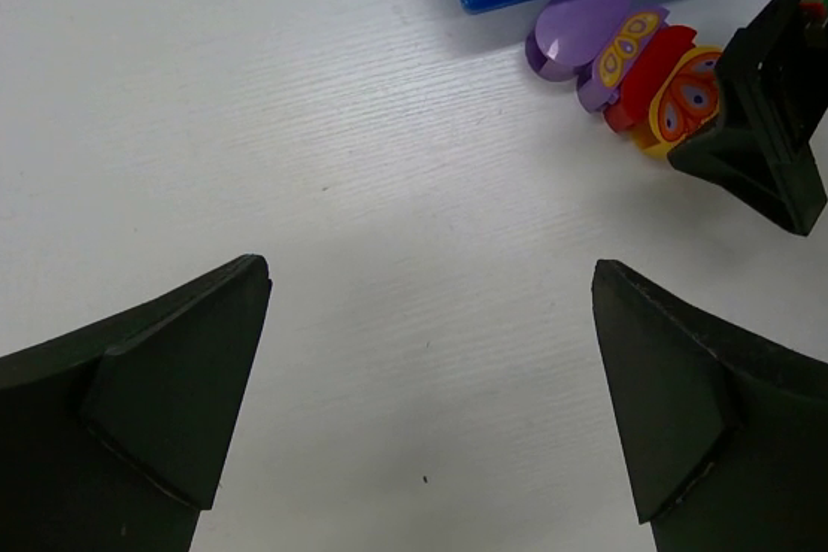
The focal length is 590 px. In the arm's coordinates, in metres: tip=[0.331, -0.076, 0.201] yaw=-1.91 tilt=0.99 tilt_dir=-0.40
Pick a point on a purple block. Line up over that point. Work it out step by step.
Purple block: at (600, 84)
Where the gripper would land: (414, 269)
Gap right in the image ≈ 0.101 m
Gap up in the image ≈ 0.101 m
Image right, in the arm's axes = (cos(yaw), sin(yaw)) = (cos(-1.91), sin(-1.91)) = (-0.333, -0.943)
Image up, in the arm's axes = (-sin(yaw), cos(yaw)) = (0.943, -0.333)
Move = gap right × image right + gap up × image up = 0.101 × (-0.333, -0.943) + 0.101 × (0.943, -0.333) = (0.062, -0.129) m
Target = tip + move = (0.331, -0.076) + (0.062, -0.129) = (0.393, -0.205) m
Length of the move = √(0.062² + (-0.129)²) = 0.143 m
Already lined up (within 0.02 m)? 0.143 ≥ 0.02, so no
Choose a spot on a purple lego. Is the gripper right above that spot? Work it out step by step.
Purple lego: at (584, 14)
Where the gripper would land: (414, 269)
Gap right in the image ≈ 0.091 m
Gap up in the image ≈ 0.139 m
Image right, in the arm's axes = (cos(yaw), sin(yaw)) = (cos(-1.91), sin(-1.91)) = (-0.333, -0.943)
Image up, in the arm's axes = (-sin(yaw), cos(yaw)) = (0.943, -0.333)
Move = gap right × image right + gap up × image up = 0.091 × (-0.333, -0.943) + 0.139 × (0.943, -0.333) = (0.101, -0.132) m
Target = tip + move = (0.331, -0.076) + (0.101, -0.132) = (0.432, -0.208) m
Length of the move = √(0.101² + (-0.132)²) = 0.166 m
Lined up (within 0.02 m)? 0.166 ≥ 0.02, so no
